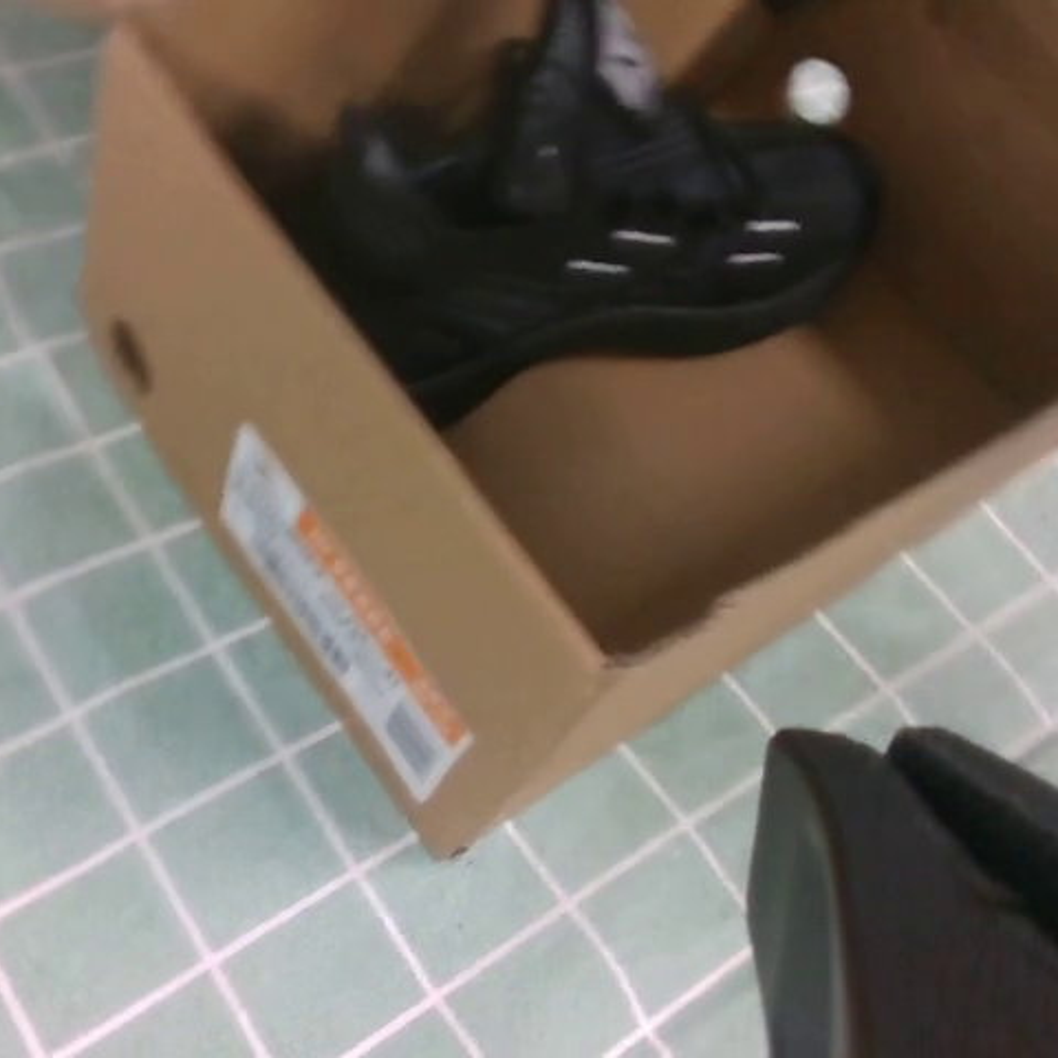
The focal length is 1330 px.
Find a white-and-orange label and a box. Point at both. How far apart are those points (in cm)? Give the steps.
White-and-orange label: pixel (336, 613), depth ≈ 35.5 cm
Box: pixel (327, 505), depth ≈ 33.0 cm
Offset across the image ≈ 2.8 cm
Depth offset = 35.5 - 33.0 = 2.5 cm
Distance = sqrt(offset across the image^2 + depth offset^2) = sqrt(2.8^2 + 2.5^2) = 3.8 cm
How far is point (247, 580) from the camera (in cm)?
39.8
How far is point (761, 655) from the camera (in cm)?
42.6
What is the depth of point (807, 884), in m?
0.098
